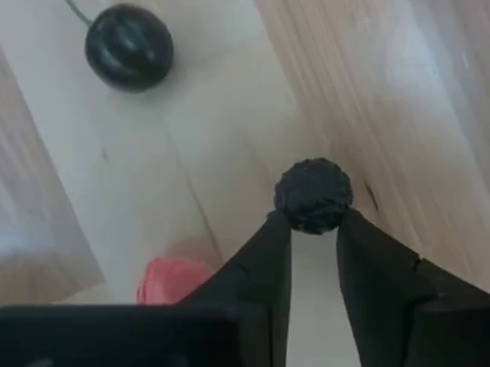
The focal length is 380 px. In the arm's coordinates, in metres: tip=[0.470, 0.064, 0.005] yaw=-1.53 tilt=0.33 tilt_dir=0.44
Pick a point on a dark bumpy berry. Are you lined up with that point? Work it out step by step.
Dark bumpy berry: pixel (313, 192)
Going straight down, the gripper lands at: (312, 223)
Gap right in the picture ≈ 0.000 m
Gap up in the picture ≈ 0.010 m
Picture right, in the arm's axes = (cos(yaw), sin(yaw)) = (cos(-1.53), sin(-1.53)) = (0.041, -0.999)
Picture up, in the arm's axes = (-sin(yaw), cos(yaw)) = (0.999, 0.041)
Move = gap right × picture right + gap up × picture up = 0.000 × (0.041, -0.999) + 0.010 × (0.999, 0.041) = (0.010, 0.000) m
Target = tip + move = (0.470, 0.064) + (0.010, 0.000) = (0.480, 0.064) m
Distance to move = √(0.010² + 0.000²) = 0.010 m
Lined up (within 0.02 m)? 0.010 < 0.02, so yes
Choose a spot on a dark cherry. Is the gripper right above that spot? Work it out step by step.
Dark cherry: pixel (130, 47)
Going straight down, the gripper lands at: (312, 223)
Gap right in the picture ≈ -0.053 m
Gap up in the picture ≈ 0.051 m
Picture right, in the arm's axes = (cos(yaw), sin(yaw)) = (cos(-1.53), sin(-1.53)) = (0.041, -0.999)
Picture up, in the arm's axes = (-sin(yaw), cos(yaw)) = (0.999, 0.041)
Move = gap right × picture right + gap up × picture up = -0.053 × (0.041, -0.999) + 0.051 × (0.999, 0.041) = (0.049, 0.055) m
Target = tip + move = (0.470, 0.064) + (0.049, 0.055) = (0.519, 0.119) m
Distance to move = √(0.049² + 0.055²) = 0.074 m
Lined up (within 0.02 m)? 0.074 ≥ 0.02, so no
